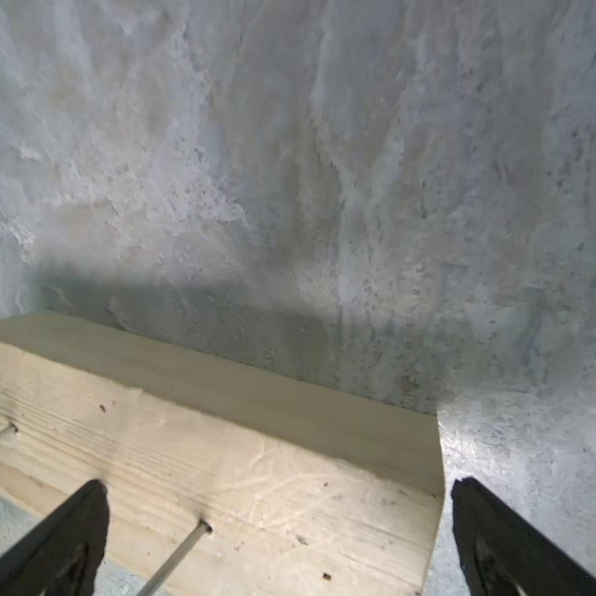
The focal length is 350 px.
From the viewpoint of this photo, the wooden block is 116 mm away.
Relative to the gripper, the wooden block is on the left.
